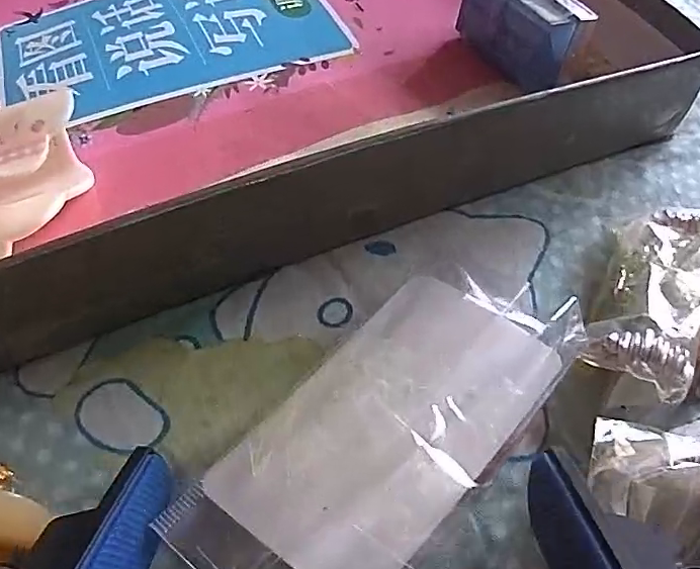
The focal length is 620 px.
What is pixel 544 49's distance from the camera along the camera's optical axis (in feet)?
0.605

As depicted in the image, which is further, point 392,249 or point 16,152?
point 392,249

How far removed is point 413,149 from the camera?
13.4 cm

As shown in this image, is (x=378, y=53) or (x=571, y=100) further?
(x=378, y=53)

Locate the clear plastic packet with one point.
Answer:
(387, 441)

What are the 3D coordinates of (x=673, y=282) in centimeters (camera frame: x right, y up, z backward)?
(8.1, 0.1, -14.2)

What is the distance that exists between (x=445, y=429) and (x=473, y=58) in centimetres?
14.9

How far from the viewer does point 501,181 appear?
16.8cm

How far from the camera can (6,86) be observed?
18.2 cm

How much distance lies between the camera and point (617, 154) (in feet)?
0.631

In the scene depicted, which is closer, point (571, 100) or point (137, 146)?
point (571, 100)

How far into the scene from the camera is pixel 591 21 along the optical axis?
0.594 feet

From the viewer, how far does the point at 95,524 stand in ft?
0.274

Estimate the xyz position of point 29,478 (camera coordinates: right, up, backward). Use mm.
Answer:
(-67, -40, -113)

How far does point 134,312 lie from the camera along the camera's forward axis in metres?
0.133

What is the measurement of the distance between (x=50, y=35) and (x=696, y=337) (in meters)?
0.232

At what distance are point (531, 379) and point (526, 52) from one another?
121mm

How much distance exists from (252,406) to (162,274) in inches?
1.33
